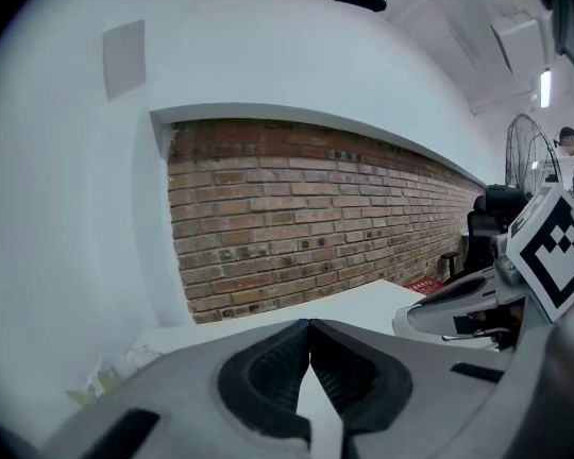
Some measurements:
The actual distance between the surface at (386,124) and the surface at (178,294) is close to 118.4 centimeters.
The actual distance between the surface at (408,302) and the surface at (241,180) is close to 71.0 centimeters.
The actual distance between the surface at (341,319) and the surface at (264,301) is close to 37.6 centimeters.
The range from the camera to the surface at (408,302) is 35.0 centimeters.
